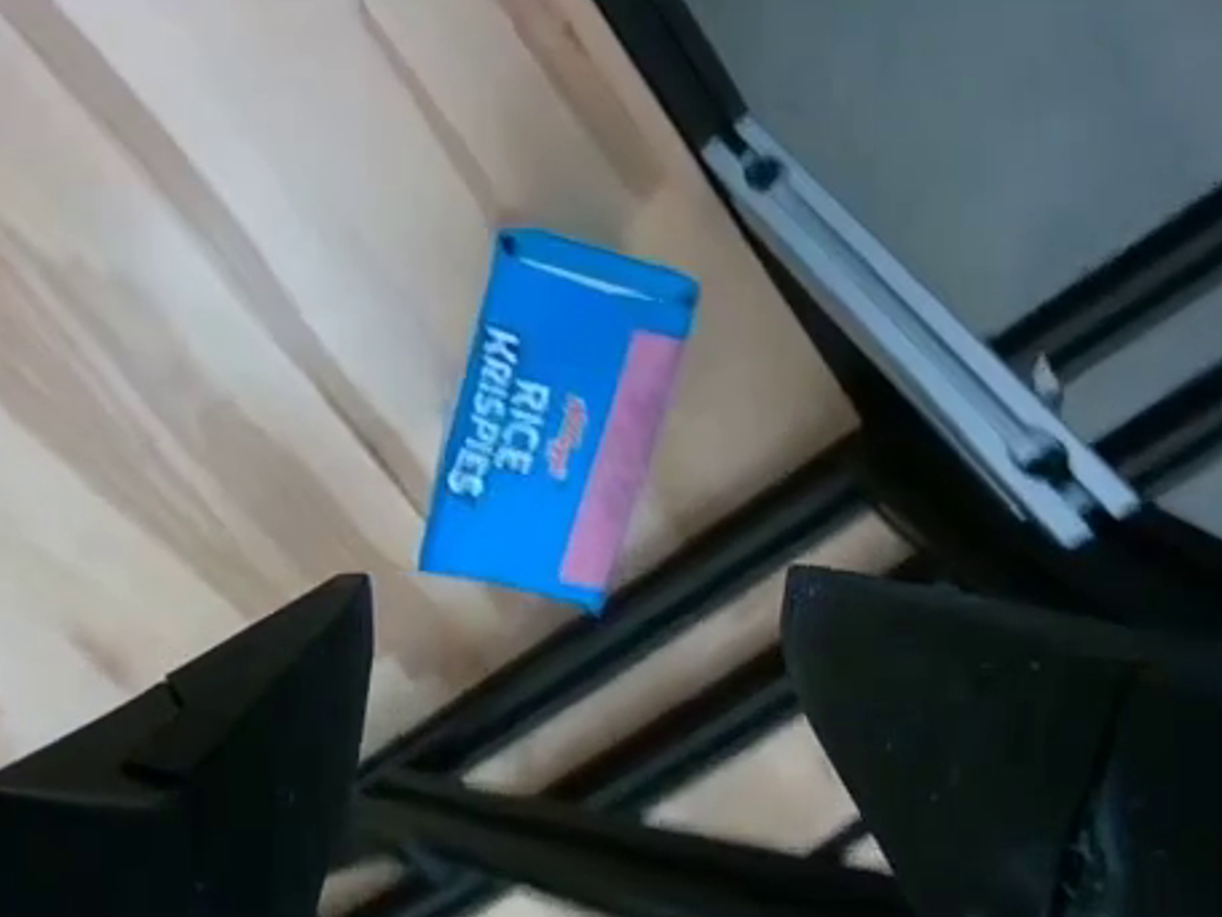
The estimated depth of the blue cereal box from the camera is 167 millimeters.
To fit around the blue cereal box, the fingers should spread 41 millimeters.
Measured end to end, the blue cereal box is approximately 72 millimeters.
